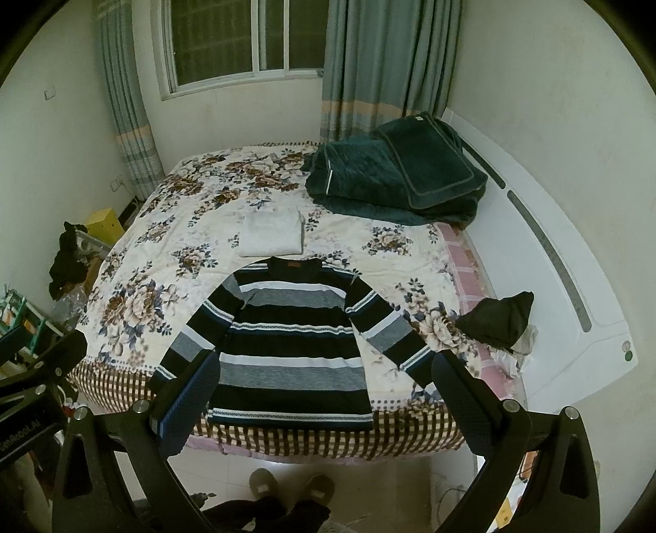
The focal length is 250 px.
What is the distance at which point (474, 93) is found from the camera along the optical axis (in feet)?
3.212

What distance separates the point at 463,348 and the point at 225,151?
6.071 feet

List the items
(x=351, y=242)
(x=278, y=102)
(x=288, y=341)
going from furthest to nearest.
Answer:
(x=278, y=102)
(x=351, y=242)
(x=288, y=341)

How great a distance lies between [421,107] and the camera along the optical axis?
1397 mm

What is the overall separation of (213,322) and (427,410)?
744 millimetres

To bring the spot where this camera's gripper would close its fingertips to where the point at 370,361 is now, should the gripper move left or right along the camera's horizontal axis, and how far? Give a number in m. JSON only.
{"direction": "right", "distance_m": 0.142}

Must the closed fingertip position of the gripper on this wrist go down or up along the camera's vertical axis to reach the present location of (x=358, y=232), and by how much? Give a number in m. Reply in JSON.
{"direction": "up", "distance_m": 0.246}

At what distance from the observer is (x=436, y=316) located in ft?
2.781

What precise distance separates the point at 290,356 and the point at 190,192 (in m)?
1.129

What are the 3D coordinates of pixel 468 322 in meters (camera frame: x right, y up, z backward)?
(0.528, -0.154, -0.804)

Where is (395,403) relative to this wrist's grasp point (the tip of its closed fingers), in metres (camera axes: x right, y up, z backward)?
(0.209, -0.326, -0.532)

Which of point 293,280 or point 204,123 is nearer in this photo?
point 293,280

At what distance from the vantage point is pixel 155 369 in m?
0.659

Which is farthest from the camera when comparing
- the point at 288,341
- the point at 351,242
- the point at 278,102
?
the point at 278,102

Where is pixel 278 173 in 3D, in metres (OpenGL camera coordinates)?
(-0.263, 0.616, -1.343)

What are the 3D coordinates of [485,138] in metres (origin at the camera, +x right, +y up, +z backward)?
(0.857, 0.750, -0.973)

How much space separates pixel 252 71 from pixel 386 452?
2389 mm

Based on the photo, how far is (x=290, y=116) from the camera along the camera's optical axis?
5.308ft

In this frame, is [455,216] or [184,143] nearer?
[455,216]

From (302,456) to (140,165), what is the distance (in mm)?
2521

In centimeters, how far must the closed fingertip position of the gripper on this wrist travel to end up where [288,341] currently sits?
65.9

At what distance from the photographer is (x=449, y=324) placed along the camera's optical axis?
2.708ft

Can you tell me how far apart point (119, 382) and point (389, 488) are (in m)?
1.185

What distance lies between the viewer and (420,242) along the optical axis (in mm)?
1073

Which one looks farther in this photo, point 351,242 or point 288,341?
point 351,242

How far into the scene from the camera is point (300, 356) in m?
0.735

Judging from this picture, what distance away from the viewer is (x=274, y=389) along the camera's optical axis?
2.181 ft
